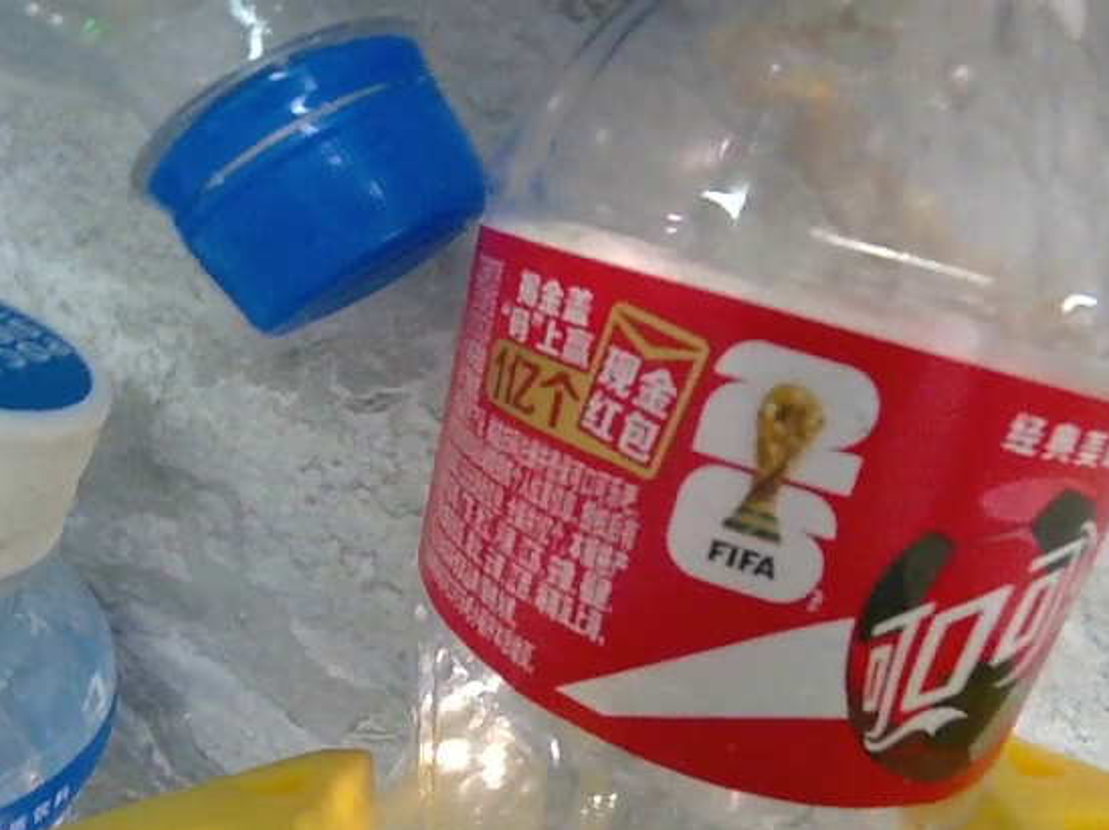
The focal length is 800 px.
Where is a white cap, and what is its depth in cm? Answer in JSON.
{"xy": [35, 394], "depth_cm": 8.1}
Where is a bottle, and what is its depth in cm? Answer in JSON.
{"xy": [39, 647], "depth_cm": 10.3}
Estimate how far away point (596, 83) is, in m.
0.099
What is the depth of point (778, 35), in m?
0.096
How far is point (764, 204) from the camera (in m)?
0.101
